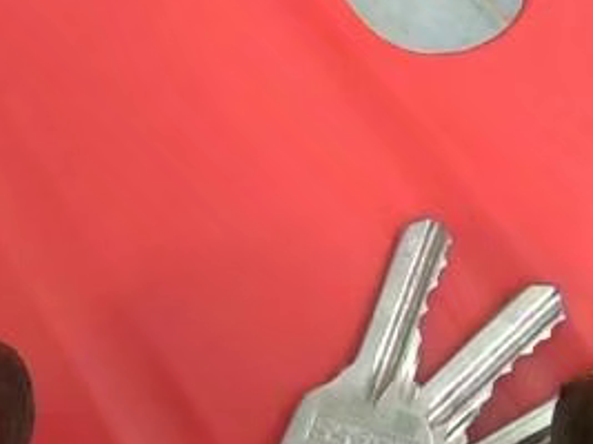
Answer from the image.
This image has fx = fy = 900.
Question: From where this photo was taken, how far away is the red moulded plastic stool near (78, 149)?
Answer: The depth is 12.8 centimeters.

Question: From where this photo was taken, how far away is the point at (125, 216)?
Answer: The depth is 12.4 centimeters.

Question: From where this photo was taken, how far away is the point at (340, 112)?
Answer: The depth is 12.9 centimeters.

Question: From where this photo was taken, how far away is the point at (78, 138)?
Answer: The depth is 12.9 centimeters.

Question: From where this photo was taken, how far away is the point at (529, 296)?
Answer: The depth is 11.5 centimeters.

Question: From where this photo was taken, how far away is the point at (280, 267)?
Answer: The depth is 12.0 centimeters.

